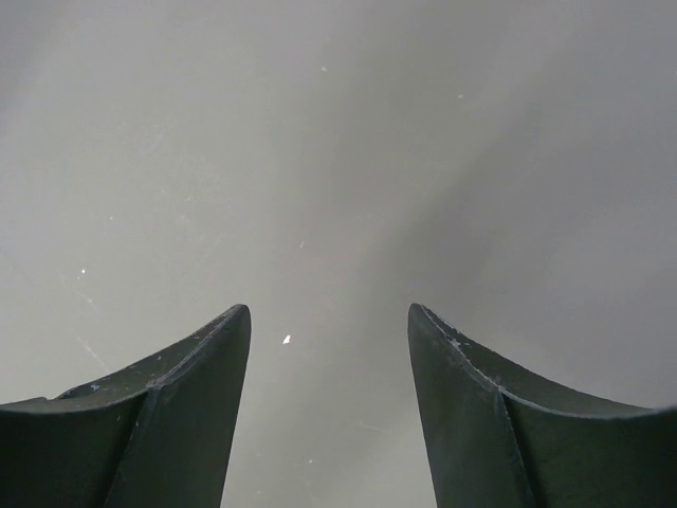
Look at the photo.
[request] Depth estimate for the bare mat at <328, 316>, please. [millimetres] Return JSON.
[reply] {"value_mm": 244}
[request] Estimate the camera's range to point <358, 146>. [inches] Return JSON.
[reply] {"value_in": 9.0}
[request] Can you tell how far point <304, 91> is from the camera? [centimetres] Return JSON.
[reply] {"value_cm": 23.3}
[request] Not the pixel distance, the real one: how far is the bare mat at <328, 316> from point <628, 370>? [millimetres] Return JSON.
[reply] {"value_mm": 158}
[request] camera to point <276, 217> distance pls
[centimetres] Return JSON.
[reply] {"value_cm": 24.5}
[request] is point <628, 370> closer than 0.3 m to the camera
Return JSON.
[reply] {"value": true}
